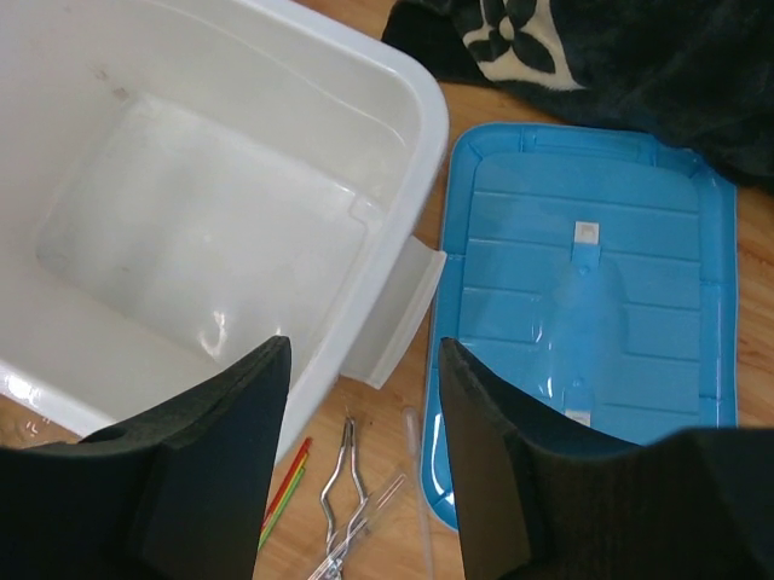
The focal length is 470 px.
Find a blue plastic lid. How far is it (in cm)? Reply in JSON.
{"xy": [587, 286], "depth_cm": 38.7}
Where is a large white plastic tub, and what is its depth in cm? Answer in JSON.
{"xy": [219, 163], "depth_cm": 41.6}
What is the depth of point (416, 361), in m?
0.386
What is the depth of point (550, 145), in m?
0.409
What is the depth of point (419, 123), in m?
0.231
